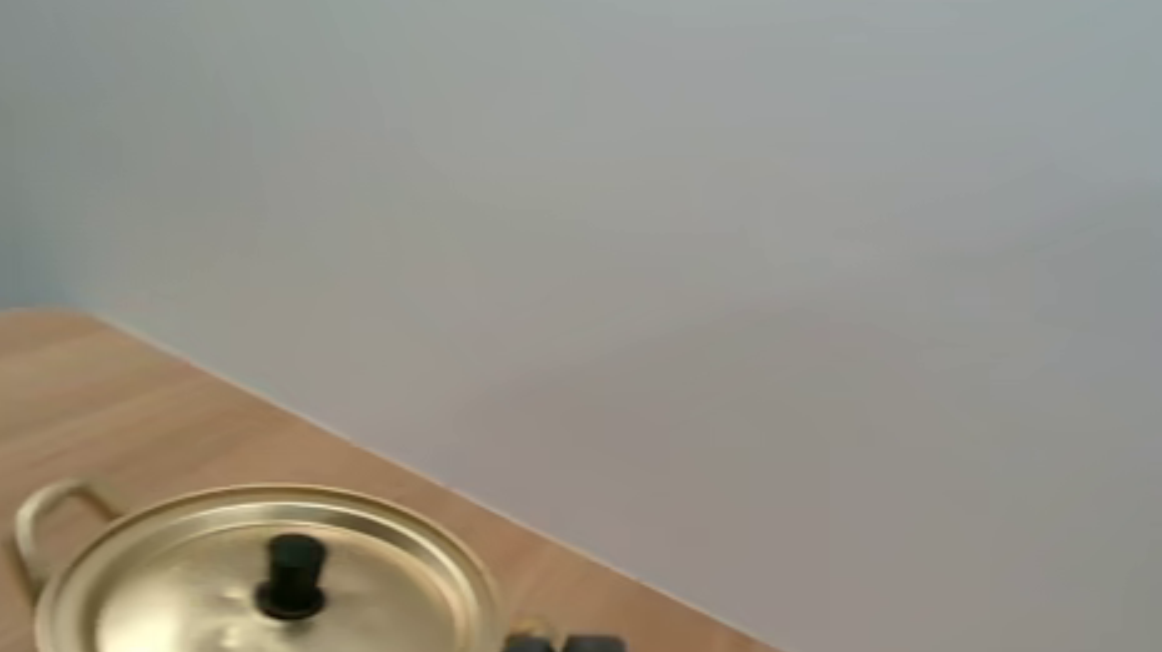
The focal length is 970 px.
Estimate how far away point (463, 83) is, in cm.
52.0
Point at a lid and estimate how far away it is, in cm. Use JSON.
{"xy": [246, 630], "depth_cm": 35.5}
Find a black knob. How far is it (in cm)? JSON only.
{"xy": [288, 595], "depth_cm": 36.3}
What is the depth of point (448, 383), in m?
0.589
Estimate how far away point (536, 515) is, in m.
0.595
